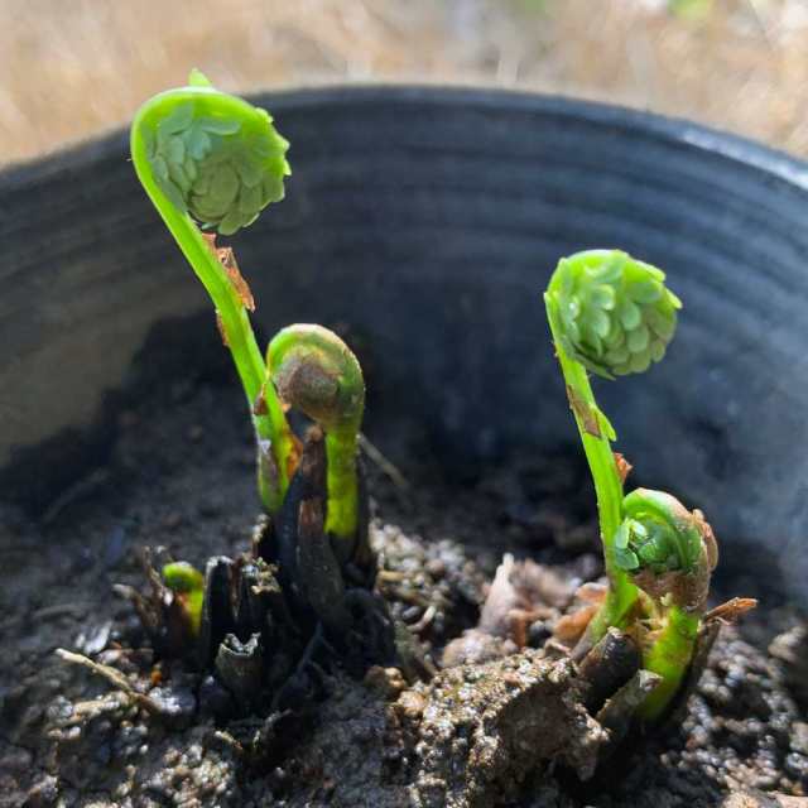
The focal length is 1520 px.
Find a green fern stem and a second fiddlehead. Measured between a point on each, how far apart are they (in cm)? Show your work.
Green fern stem: pixel (604, 487), depth ≈ 25.2 cm
Second fiddlehead: pixel (605, 345), depth ≈ 23.4 cm
Offset across the image ≈ 2.3 cm
Depth offset = 25.2 − 23.4 = 1.8 cm
Distance = √(offset across the image² + depth offset²) = √(2.3² + 1.8²) = 2.9 cm
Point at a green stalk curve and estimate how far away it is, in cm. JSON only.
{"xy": [225, 197], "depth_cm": 24.1}
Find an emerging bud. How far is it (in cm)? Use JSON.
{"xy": [219, 159], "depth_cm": 23.7}
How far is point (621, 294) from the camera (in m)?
0.231
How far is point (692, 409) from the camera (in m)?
0.323
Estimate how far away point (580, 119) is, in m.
0.331
